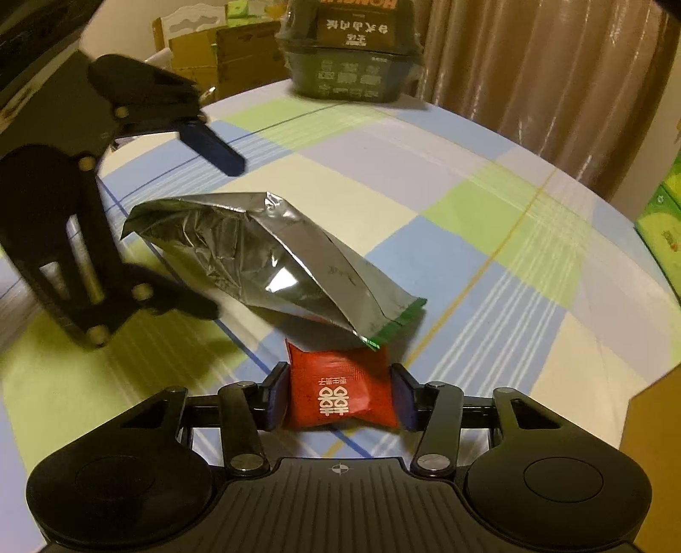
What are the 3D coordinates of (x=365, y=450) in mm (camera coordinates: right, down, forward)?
(13, 76, 142)

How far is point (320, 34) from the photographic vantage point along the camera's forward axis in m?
0.304

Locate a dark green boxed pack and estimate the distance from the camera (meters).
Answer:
[353, 55], 0.329 meters

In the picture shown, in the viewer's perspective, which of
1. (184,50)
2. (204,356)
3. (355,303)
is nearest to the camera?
(355,303)

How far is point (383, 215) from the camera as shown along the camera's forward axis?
9.68 inches

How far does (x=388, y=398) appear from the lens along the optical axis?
142 mm

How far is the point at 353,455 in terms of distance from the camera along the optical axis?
0.140m

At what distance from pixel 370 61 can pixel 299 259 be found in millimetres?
362

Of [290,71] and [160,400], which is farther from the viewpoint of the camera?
[290,71]

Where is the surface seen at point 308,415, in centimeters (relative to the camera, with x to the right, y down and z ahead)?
(-1.4, 5.5, 13.8)

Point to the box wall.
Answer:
[656,425]

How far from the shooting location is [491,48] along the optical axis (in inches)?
31.97

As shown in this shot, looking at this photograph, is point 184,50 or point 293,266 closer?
point 293,266

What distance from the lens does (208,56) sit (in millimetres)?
736

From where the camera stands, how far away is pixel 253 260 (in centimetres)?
15.2

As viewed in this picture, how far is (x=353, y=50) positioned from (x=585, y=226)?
355 mm

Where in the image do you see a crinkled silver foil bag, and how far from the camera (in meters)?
[272, 264], 0.146 meters

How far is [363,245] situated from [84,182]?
0.585 ft

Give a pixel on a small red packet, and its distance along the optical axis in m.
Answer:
(338, 393), 0.140 m

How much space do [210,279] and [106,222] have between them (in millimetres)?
93

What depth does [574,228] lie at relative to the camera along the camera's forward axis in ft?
0.886
